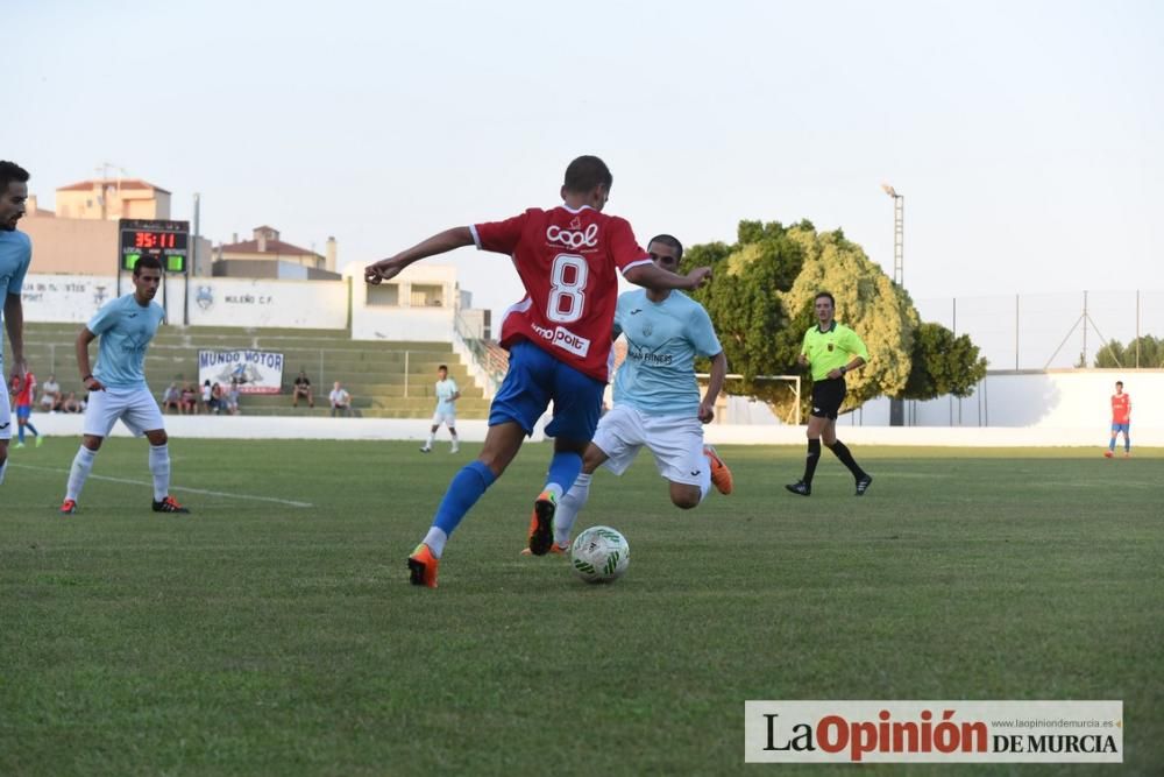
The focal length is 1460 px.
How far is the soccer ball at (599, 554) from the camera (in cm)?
721.9
